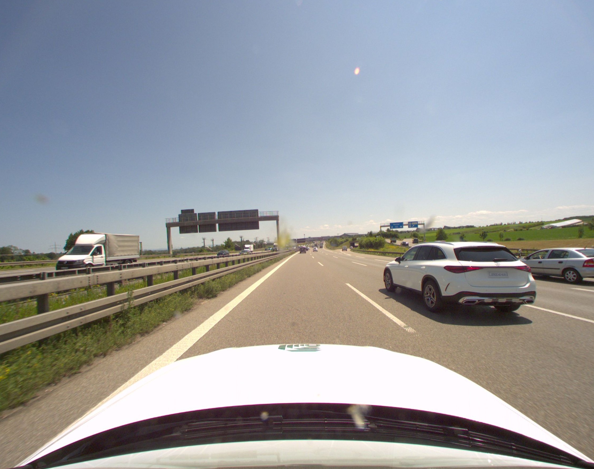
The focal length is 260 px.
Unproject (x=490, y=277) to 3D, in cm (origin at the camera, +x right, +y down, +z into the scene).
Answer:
(322, 71, 428)

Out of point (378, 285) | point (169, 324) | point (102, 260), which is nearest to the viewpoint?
point (169, 324)

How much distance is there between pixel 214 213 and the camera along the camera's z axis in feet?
185

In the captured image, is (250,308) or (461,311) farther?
(250,308)

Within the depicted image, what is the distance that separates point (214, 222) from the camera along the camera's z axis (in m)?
55.0

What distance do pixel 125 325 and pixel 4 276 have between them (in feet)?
11.4

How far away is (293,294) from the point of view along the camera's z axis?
8482 mm

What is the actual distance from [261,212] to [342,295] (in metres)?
47.6

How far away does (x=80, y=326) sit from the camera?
12.5 feet

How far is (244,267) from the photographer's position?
43.3 ft

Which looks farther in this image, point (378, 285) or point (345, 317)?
point (378, 285)

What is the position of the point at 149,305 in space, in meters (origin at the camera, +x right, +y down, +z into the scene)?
(-3.37, 1.61, 5.77)

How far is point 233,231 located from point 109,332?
53.0m

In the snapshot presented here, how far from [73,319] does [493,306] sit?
649 centimetres

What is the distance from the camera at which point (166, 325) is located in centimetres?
523

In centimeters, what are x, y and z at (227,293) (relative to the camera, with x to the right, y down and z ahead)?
(-244, 204, 889)

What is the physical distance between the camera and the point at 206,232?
56.5 metres

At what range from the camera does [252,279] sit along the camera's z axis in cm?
1315

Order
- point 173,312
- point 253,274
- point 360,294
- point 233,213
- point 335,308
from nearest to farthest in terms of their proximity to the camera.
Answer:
1. point 173,312
2. point 335,308
3. point 360,294
4. point 253,274
5. point 233,213

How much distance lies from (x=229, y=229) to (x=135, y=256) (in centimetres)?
3171

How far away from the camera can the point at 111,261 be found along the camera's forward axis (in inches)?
853

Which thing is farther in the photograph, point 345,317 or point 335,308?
point 335,308

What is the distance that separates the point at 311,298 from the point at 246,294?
7.51 ft
